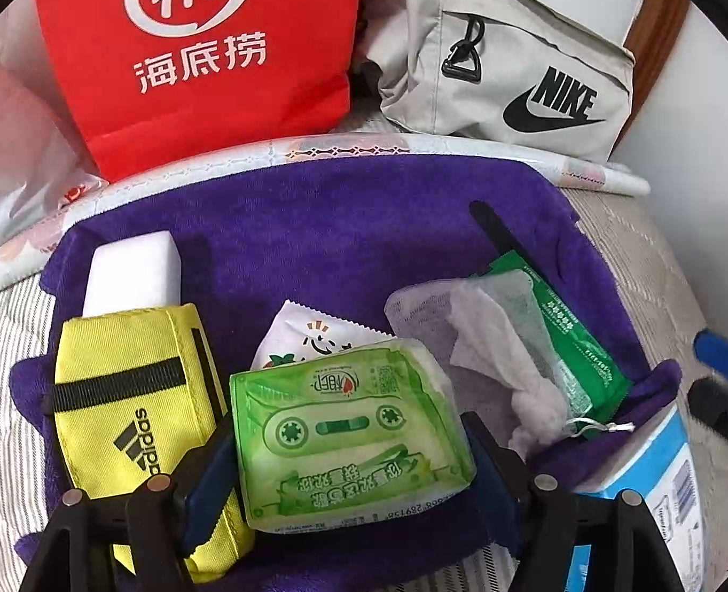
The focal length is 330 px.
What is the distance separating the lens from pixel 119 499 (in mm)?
57

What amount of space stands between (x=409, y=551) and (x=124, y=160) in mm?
324

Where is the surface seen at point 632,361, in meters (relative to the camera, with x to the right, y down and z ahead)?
(0.174, 0.036, 0.156)

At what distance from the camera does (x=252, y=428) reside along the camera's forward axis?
9.1cm

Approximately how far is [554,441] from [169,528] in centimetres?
16.9

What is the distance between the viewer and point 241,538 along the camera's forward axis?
90mm

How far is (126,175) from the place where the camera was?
216mm

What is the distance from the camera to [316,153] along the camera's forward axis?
19.3 centimetres

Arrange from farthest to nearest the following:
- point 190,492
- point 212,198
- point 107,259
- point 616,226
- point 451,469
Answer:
point 616,226 → point 212,198 → point 107,259 → point 451,469 → point 190,492

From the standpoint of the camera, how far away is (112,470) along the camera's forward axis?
0.08 metres

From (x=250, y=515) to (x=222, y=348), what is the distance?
0.09 meters

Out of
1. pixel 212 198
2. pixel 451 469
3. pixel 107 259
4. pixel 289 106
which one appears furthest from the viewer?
pixel 289 106

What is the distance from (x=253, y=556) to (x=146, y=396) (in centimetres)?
7.5

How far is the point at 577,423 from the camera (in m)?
0.14

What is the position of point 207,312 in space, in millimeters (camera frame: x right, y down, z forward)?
(-84, 8, 162)

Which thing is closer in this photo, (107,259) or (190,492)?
(190,492)

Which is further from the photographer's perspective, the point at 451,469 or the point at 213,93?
the point at 213,93

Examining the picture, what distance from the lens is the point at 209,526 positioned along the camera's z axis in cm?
6.4

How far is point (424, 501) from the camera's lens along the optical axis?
84 millimetres

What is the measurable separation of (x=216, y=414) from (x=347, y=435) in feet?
0.17

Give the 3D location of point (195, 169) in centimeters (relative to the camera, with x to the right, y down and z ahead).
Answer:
(-10.4, -8.3, 17.7)

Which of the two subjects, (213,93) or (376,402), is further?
(213,93)

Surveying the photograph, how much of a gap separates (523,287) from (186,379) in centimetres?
17.8
